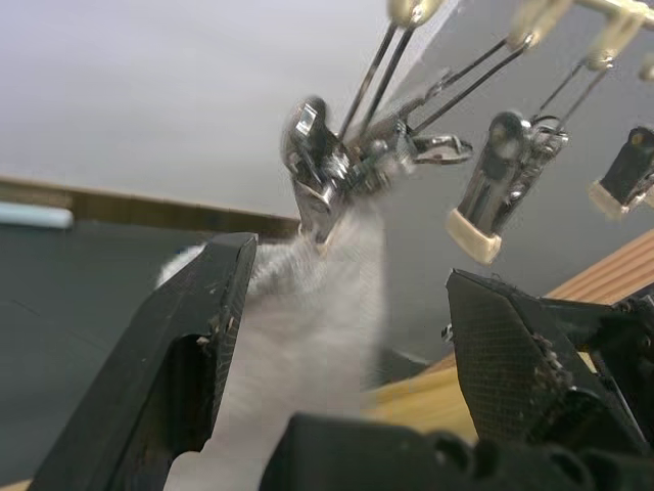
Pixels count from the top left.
Find the depth of pixel (484, 324).
(A) 3.4 in
(B) 6.1 in
Answer:
(A) 3.4 in
Say which is more distant from the camera: pixel (464, 319) or pixel (570, 447).
(A) pixel (570, 447)
(B) pixel (464, 319)
Answer:
(B) pixel (464, 319)
Is pixel (242, 287) nearer to the camera than pixel (364, 437), or the other way round?
(A) pixel (364, 437)
(B) pixel (242, 287)
Answer:
(A) pixel (364, 437)
Could you tell me how far apart pixel (464, 319) and pixel (364, 437) really are?
(A) 2.1 in
(B) 1.3 in
(C) 0.8 in
Answer:
(A) 2.1 in
Depth to pixel (194, 289), please.
(A) 4.8 in
(B) 2.8 in
Answer:
(B) 2.8 in
Give the depth of pixel (538, 306) relative to the camera.
(A) 11.2 in
(B) 5.9 in
(C) 21.1 in
(D) 3.1 in
Answer:
(D) 3.1 in
